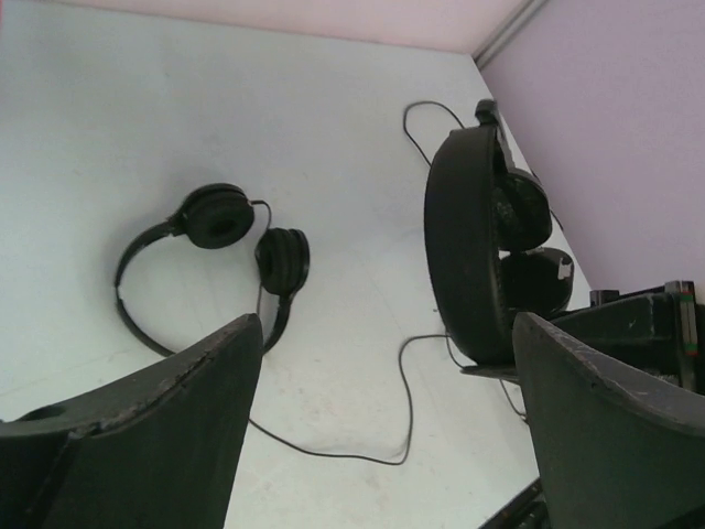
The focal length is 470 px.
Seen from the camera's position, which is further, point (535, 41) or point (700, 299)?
point (535, 41)

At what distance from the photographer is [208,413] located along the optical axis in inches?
4.20

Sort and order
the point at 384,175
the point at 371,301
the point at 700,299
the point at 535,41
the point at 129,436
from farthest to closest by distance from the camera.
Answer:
the point at 535,41 → the point at 384,175 → the point at 371,301 → the point at 700,299 → the point at 129,436

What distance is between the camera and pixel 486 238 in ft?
0.785

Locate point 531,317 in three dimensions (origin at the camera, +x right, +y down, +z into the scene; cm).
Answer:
(5.2, 1.6, 13.3)

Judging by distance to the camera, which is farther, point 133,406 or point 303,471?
point 303,471

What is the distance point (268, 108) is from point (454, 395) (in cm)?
43.8

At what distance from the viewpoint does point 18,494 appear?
0.191 feet

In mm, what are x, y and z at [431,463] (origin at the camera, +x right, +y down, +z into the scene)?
(91, 227, 532)

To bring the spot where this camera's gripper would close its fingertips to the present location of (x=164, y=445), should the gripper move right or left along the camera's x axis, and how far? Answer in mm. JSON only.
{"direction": "left", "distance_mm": 44}

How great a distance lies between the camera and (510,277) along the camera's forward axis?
0.374 metres

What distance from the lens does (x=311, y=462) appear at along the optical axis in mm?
472

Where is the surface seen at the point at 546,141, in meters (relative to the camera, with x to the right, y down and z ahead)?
(0.376, -0.237, 0.882)

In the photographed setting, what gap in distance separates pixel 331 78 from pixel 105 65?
29.5 centimetres

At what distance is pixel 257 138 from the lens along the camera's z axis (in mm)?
599

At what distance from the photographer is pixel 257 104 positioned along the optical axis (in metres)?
0.619

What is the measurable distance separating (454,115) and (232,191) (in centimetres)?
49.5

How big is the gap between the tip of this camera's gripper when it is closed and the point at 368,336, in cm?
41.6

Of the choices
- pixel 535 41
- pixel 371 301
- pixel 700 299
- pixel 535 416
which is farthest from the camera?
pixel 535 41

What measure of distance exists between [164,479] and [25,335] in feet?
1.304

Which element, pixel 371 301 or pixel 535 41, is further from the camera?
pixel 535 41

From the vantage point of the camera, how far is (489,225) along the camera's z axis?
0.240 meters

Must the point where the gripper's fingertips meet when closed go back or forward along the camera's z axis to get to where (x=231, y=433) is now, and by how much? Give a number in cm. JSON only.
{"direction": "back", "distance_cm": 2.8}

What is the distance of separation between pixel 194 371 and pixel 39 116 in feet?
1.642

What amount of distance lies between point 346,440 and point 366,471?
38 mm

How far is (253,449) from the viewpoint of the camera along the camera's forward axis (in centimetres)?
45.3

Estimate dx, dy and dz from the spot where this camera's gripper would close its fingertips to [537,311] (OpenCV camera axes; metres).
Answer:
(0.128, 0.017, 0.197)
